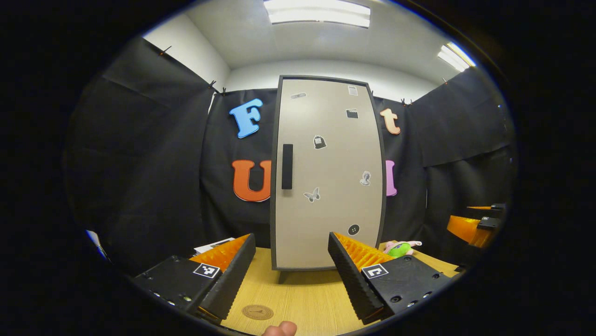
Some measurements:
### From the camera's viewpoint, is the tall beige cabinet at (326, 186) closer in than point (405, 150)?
yes

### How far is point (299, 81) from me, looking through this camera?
466 millimetres

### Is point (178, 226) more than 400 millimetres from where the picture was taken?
yes

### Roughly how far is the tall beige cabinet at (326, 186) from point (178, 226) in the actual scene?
1098 millimetres

